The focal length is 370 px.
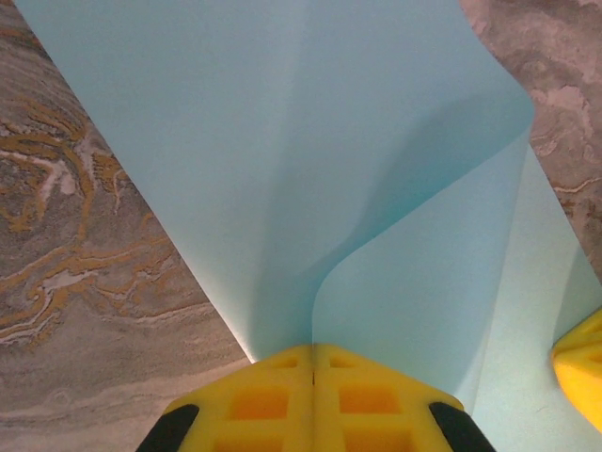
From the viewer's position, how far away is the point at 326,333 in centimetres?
9.6

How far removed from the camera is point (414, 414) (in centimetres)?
6.0

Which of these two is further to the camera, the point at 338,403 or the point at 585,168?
the point at 585,168

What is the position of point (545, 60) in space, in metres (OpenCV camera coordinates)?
(0.070, -0.048, 0.107)

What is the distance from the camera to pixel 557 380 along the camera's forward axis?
110mm

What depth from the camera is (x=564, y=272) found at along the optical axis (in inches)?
4.30

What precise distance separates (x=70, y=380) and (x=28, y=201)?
0.042 metres

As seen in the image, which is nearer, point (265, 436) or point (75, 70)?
point (265, 436)

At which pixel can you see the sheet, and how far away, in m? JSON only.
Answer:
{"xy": [281, 169], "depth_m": 0.093}

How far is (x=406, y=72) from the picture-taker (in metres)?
0.098

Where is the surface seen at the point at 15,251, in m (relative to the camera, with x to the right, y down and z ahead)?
(-0.065, 0.006, 0.082)

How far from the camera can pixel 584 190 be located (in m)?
0.110

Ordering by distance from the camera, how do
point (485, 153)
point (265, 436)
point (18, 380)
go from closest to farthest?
1. point (265, 436)
2. point (18, 380)
3. point (485, 153)

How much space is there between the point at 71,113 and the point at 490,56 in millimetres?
110

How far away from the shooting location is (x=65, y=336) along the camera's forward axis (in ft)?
0.276

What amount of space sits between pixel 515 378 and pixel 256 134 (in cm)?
10.2

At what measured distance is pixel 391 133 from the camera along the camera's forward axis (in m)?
0.098

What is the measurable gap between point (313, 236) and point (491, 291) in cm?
5.5
